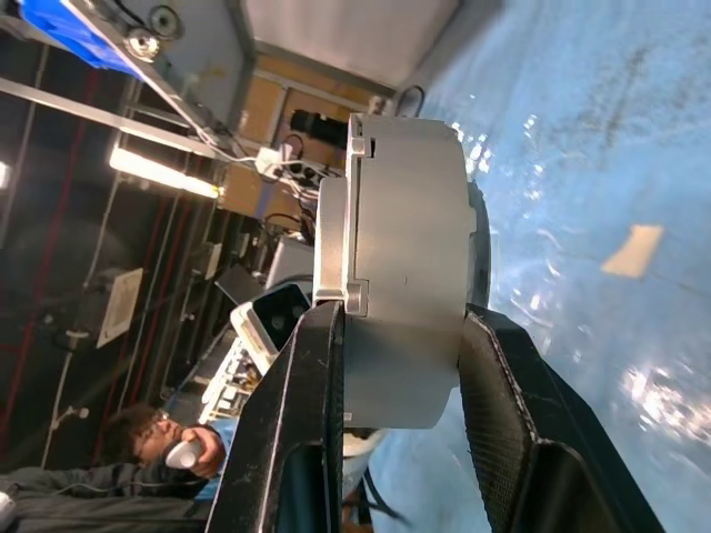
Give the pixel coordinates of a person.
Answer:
(157, 445)

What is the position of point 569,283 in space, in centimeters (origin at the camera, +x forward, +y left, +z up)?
(21.5, -10.7, -0.8)

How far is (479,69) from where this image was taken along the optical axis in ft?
1.522

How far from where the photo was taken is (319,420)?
0.064 metres

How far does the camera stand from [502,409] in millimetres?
70

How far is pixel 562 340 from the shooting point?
0.677 ft

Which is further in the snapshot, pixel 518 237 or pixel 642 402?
pixel 518 237

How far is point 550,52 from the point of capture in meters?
0.313

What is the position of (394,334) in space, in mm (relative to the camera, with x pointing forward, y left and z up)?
(95, -9, -15)

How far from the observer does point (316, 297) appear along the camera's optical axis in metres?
0.104

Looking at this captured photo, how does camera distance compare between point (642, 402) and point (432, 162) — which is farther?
point (642, 402)

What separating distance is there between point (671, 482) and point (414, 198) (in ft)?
0.419

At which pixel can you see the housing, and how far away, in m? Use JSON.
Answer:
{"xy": [406, 222], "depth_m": 0.096}

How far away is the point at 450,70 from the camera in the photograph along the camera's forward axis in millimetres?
566

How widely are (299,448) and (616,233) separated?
0.616ft

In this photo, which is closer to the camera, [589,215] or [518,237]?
[589,215]

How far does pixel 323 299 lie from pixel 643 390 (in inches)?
5.15

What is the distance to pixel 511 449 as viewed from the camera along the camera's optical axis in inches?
2.61
